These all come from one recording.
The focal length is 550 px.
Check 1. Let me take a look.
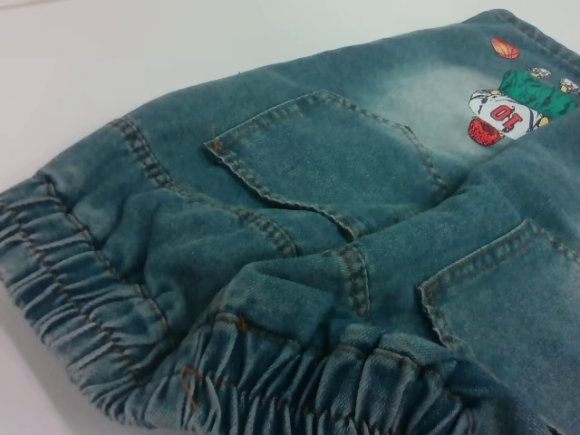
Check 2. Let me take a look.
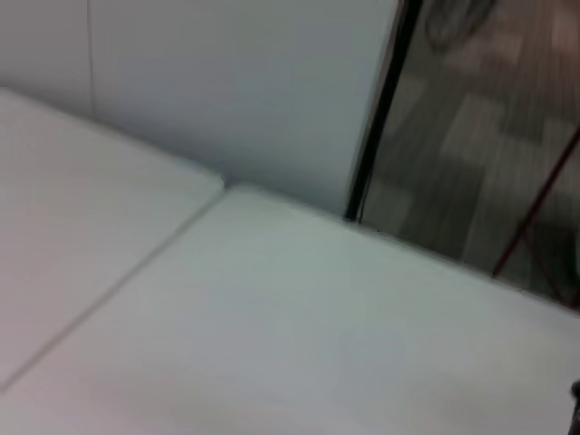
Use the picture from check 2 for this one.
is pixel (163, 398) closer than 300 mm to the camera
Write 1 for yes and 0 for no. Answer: 0
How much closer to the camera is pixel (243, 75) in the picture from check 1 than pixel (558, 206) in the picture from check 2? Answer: 1715 mm
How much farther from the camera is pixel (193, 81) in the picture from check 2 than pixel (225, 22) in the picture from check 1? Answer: 306 mm
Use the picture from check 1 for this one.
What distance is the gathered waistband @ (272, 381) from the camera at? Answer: 224 mm
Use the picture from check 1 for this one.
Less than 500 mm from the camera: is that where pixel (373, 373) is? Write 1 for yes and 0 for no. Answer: 1
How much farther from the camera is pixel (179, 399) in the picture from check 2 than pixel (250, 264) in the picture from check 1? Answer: 193 mm
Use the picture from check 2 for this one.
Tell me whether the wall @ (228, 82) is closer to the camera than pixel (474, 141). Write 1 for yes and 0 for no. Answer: 1
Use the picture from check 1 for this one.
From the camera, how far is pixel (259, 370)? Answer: 224 mm
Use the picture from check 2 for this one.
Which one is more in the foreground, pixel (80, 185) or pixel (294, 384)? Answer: Pixel (294, 384)
